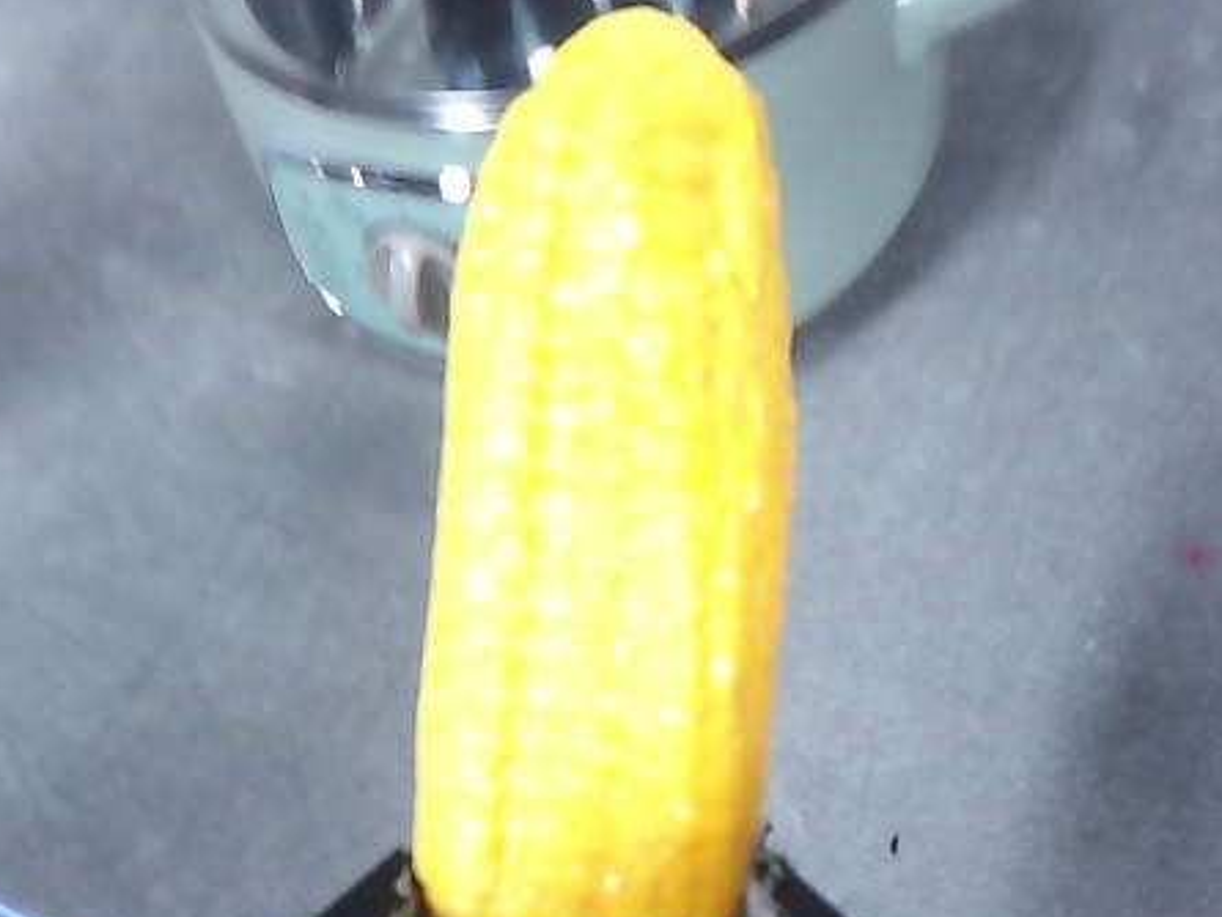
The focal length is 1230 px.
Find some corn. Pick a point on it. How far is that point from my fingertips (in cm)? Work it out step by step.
Where the fingertips would meet: pixel (592, 879), depth ≈ 13.4 cm
Corn: pixel (600, 619), depth ≈ 11.3 cm
Forward = object depth − fingertip depth = 11.3 − 13.4 = -2.1 cm
Right of the fingertips ≈ 0.1 cm
Down from the fingertips ≈ -2.8 cm
Distance = √(forward² + right² + down²) = √((-2.1)² + 0.1² + (-2.8)²) = 3.5 cm
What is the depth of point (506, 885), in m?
0.115
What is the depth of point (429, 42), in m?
0.453
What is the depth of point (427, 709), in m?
0.121
